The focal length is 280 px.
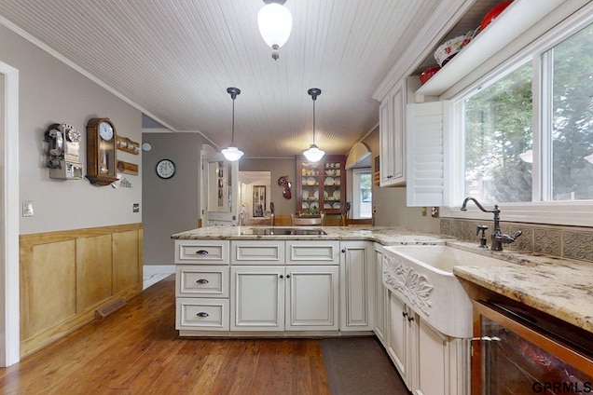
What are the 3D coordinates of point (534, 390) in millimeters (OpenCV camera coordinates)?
(740, 601, 855)

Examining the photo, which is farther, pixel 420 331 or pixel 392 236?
pixel 392 236

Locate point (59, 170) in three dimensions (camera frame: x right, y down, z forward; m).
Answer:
(-2.01, -0.23, 2.35)

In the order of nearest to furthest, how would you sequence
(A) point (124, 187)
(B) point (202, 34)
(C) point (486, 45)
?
(C) point (486, 45) → (B) point (202, 34) → (A) point (124, 187)

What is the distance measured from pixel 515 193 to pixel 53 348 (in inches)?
140

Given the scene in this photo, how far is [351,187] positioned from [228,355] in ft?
16.7

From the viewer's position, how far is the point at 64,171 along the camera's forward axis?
2369 mm

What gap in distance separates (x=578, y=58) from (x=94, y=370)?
3.35 m

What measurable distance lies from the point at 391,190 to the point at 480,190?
1.60 metres

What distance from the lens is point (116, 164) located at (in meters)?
3.08

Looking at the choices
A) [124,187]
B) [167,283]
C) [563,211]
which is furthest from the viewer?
[167,283]

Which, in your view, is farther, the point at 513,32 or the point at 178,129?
the point at 178,129

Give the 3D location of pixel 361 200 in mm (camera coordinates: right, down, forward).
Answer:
(1579, 80, 6701)

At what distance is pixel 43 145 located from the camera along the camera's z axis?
2289mm

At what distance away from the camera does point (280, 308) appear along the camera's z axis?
2303 millimetres

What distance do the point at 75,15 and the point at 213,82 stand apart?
1160mm

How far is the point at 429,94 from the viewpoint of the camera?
7.63ft

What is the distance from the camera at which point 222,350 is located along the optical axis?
2200 mm

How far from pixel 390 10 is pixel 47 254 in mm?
3208

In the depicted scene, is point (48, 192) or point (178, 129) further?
point (178, 129)

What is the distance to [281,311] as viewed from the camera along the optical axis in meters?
2.30

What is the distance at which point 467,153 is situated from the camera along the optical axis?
2172mm

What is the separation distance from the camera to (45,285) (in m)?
2.28
